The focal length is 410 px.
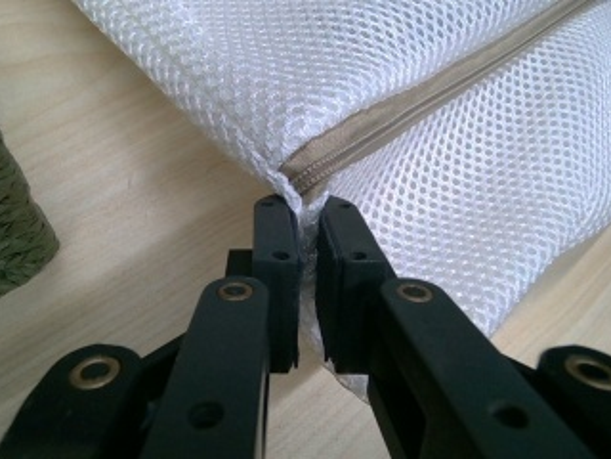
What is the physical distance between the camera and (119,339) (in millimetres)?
121

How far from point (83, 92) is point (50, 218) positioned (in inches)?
1.96

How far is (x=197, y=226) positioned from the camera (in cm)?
14.1

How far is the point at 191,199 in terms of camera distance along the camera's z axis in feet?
0.472

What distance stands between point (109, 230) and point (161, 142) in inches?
1.50

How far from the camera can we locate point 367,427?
139 millimetres

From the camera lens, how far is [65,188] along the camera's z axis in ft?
0.426

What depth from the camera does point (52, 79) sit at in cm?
14.1

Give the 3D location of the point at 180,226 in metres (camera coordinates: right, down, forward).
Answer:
(-0.043, -0.001, 0.139)

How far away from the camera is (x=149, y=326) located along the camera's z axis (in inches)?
4.93

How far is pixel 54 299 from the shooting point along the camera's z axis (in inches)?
4.65

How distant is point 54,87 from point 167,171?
5.0cm

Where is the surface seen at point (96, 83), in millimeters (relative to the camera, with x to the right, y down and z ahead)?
(-77, -54, 146)

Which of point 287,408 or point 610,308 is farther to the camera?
point 610,308

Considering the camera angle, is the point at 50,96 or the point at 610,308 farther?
the point at 610,308

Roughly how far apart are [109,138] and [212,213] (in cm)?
4.5

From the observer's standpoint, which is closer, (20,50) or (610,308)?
(20,50)
